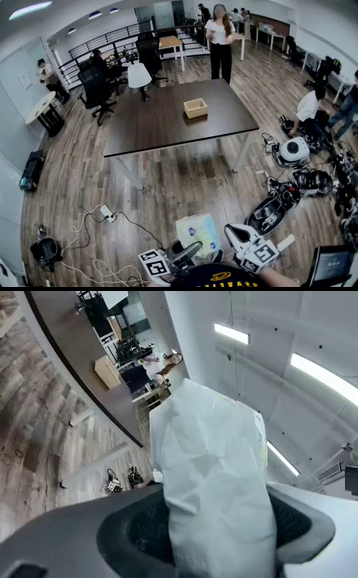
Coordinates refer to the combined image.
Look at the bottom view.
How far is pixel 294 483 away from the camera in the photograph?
3.633m

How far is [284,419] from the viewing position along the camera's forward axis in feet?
9.928

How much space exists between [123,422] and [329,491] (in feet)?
12.534

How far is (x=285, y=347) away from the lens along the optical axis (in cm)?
198.5

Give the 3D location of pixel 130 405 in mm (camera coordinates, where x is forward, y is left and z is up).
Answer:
(1198, 415, 235)

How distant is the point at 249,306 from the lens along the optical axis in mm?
2155

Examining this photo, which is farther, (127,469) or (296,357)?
(127,469)

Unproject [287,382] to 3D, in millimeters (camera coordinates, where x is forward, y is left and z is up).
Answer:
(2321, -2310, 1123)

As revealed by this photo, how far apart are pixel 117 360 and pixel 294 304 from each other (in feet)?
15.576

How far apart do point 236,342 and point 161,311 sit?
5676 millimetres

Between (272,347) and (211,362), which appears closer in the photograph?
(272,347)

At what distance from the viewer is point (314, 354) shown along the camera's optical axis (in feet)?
4.863

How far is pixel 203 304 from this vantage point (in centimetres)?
313.1

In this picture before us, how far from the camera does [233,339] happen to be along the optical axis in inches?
130.27

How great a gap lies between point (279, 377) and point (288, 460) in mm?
2176

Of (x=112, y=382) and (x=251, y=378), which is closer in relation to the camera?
(x=112, y=382)

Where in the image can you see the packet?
(216, 488)

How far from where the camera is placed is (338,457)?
1788mm
